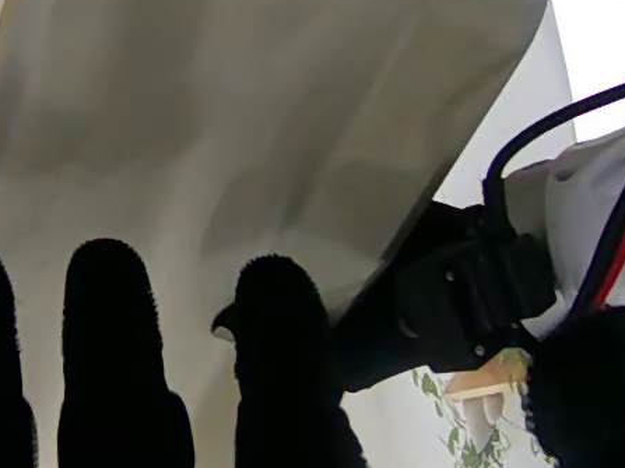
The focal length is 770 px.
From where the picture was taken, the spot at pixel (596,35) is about 171.1 centimeters away.
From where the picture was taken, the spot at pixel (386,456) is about 74.2 centimeters away.
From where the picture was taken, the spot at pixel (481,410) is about 90.5 centimeters away.
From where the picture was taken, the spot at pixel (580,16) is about 170.6 centimeters away.
